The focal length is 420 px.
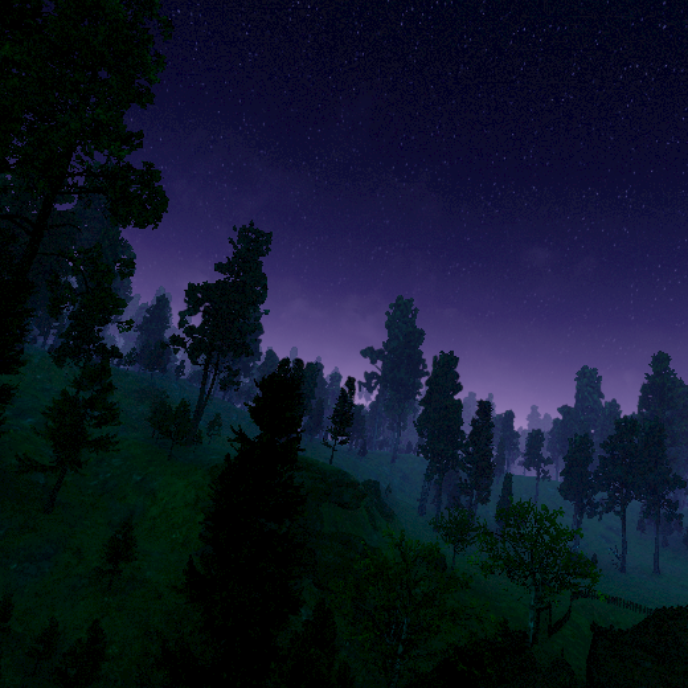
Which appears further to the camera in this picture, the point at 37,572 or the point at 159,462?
the point at 159,462

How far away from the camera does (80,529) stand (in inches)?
1899

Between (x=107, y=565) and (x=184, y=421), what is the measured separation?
23084 millimetres

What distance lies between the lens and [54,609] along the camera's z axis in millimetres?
38726

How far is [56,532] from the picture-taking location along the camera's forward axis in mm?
45897

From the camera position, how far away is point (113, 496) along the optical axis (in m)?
56.1

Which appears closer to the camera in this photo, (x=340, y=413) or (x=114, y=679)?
(x=114, y=679)

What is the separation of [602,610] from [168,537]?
6633cm

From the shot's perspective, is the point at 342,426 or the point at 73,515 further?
the point at 342,426

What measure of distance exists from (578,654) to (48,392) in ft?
306

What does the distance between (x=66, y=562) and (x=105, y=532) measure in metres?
6.52

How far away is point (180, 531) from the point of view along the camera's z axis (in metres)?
53.5

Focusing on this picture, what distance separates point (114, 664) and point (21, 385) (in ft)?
202

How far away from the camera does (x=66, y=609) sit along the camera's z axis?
38.9m

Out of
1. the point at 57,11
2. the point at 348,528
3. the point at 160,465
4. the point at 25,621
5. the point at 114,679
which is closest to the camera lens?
the point at 114,679

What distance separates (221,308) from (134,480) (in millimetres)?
31552

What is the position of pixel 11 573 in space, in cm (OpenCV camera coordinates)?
(-2904, 2014, 4047)

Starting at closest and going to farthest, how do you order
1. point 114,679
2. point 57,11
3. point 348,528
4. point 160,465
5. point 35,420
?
point 114,679
point 57,11
point 160,465
point 348,528
point 35,420

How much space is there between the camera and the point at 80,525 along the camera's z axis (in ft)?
161

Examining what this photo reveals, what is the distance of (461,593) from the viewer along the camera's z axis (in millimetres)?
61986

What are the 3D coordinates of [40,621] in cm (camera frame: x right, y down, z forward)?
(-2451, 2252, 3740)

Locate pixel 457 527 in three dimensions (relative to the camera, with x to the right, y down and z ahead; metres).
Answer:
(18.23, 29.02, 67.02)

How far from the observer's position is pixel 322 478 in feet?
223
